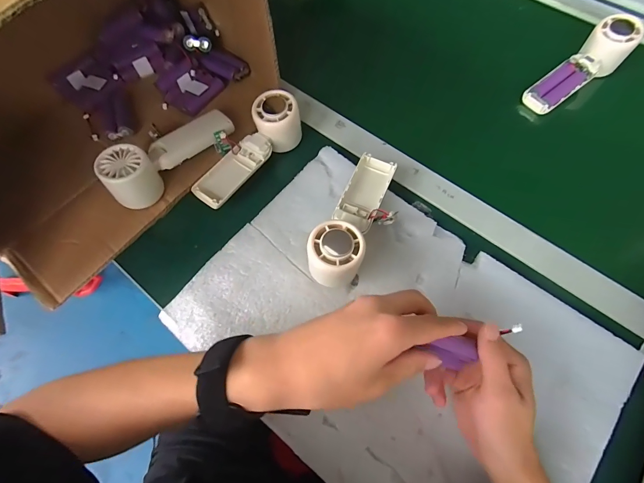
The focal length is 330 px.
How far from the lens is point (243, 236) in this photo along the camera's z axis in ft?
1.240

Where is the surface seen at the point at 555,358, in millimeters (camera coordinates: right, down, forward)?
(227, 115, 313)

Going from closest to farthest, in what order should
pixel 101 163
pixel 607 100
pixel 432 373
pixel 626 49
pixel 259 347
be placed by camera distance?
pixel 259 347
pixel 432 373
pixel 101 163
pixel 626 49
pixel 607 100

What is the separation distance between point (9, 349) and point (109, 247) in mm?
1085

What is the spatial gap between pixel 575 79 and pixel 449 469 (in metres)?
0.509

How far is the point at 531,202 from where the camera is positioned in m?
0.750

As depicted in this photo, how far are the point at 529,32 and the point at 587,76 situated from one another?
301mm

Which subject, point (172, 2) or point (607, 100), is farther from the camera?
point (607, 100)

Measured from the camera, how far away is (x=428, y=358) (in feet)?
0.760

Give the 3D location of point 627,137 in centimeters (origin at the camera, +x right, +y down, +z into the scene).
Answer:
(54.5, -18.4, 59.0)

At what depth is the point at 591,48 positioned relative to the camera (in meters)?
0.460

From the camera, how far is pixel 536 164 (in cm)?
73.9

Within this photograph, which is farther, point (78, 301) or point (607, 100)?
point (78, 301)

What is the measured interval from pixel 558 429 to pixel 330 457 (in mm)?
206

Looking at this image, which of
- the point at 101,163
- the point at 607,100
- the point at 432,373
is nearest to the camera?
the point at 432,373

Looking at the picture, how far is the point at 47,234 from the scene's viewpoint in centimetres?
39.6

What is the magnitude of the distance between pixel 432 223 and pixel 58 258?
1.433ft

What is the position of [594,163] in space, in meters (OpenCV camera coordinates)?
(0.530, -0.151, 0.641)

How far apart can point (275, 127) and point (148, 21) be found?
0.265 metres

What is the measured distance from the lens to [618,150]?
1.984 feet

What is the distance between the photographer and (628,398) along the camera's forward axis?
0.297 meters

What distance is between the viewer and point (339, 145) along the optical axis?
0.444 metres

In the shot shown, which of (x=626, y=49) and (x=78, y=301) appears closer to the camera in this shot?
(x=626, y=49)
